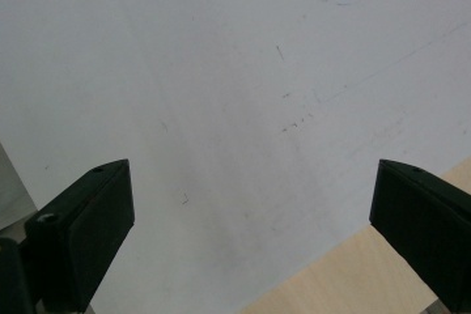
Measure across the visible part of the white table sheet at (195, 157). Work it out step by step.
Physical span ≈ 42.1 cm
Endpoints: (9, 157), (465, 157)
Apparent span = 465 − 9 = 456 px
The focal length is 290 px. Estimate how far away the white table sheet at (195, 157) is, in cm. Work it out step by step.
Distance from the camera = focal length × physical span ÷ apparent span = 290 × 42.1 ÷ 456 = 26.8 cm
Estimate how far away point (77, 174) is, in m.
0.22
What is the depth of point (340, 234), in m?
0.26
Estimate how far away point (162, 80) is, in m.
0.24
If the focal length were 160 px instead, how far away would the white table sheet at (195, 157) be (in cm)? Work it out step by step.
Distance from the camera = focal length × physical span ÷ apparent span = 160 × 42.1 ÷ 456 = 14.8 cm
